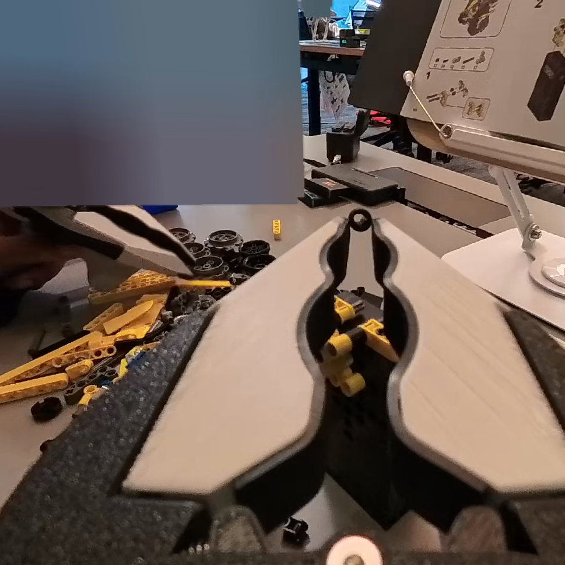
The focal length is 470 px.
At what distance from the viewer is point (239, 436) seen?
74 mm

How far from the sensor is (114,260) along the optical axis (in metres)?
0.417

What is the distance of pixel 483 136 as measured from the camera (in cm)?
33.7

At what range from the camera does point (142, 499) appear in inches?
2.69

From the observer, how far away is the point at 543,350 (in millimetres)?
80

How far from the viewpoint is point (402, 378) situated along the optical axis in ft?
0.260

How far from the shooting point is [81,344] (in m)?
0.376

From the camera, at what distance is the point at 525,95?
31.3 centimetres
